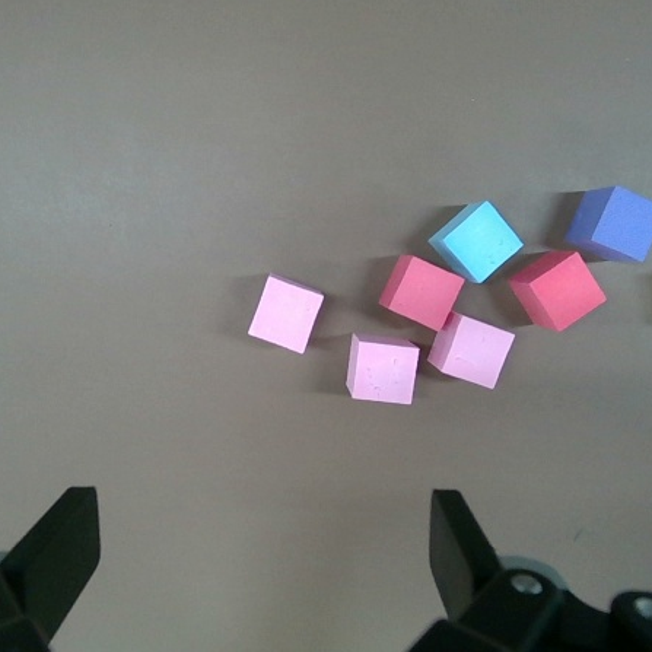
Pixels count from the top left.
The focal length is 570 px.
- L/R offset from the fingertips to the deeper pink foam cube @ (422, 290): 0.135 m right
- wrist image vertical delta from the gripper axis to the pink block @ (286, 312): 0.021 m up
- remaining gripper advance to the deeper pink foam cube @ (422, 290): 0.418 m
- measured depth of the pink block @ (286, 312): 0.573 m
